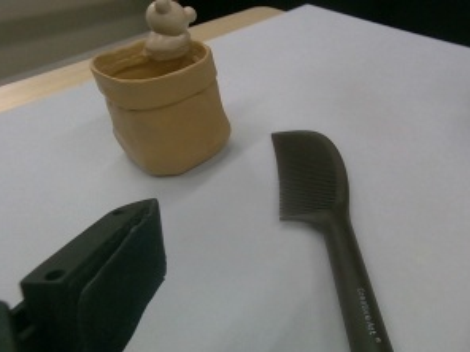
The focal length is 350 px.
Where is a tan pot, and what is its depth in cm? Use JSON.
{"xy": [162, 94], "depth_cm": 21.0}
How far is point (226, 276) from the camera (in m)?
0.20
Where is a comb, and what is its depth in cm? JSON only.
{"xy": [310, 164], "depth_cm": 26.6}
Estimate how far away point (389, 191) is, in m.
0.26
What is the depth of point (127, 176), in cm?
25.3
